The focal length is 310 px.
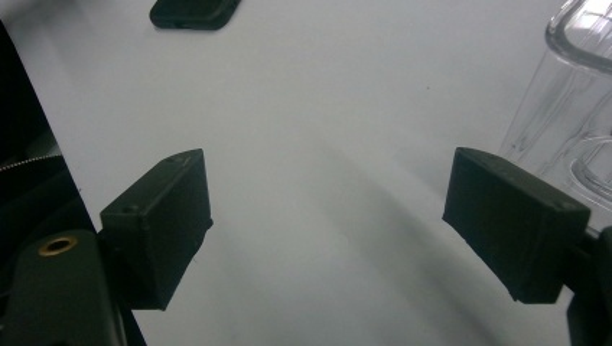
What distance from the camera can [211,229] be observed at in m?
0.17

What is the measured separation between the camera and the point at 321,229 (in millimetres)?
146

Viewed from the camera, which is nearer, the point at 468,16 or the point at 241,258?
the point at 241,258

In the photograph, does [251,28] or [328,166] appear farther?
[251,28]

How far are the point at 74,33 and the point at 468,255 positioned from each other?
378 mm

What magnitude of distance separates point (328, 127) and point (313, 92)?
2.7 cm

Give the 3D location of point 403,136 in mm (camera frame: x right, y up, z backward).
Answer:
(48, 18, -154)

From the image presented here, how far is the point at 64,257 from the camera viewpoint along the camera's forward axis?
63 mm

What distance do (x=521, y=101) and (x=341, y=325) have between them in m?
0.13

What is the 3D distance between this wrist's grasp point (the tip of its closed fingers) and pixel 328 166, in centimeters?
4.8

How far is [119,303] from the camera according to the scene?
0.06 m

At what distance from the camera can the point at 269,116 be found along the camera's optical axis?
18.5 centimetres

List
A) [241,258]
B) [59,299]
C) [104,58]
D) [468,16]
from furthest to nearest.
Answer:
1. [104,58]
2. [468,16]
3. [241,258]
4. [59,299]

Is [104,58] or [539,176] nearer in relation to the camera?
[539,176]

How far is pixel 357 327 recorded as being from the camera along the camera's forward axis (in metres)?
0.12

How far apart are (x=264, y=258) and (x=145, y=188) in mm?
83

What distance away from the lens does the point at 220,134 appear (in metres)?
0.19

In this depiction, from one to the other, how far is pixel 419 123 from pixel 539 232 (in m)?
0.10

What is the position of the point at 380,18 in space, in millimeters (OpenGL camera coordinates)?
(46, 96, -193)

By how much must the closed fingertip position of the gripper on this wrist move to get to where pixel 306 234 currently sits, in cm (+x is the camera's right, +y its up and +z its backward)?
(-0.8, -2.2, -3.5)

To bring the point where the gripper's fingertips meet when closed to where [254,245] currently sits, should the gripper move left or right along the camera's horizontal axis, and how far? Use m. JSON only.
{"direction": "left", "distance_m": 0.034}

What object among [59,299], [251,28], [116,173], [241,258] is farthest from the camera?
[251,28]

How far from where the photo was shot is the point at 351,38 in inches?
7.57

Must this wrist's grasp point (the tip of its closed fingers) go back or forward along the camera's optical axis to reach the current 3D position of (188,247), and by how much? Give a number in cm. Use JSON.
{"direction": "back", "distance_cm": 2.5}

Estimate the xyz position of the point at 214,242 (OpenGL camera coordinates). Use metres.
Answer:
(-0.047, -0.036, -0.161)

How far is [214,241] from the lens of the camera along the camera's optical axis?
16.1 centimetres
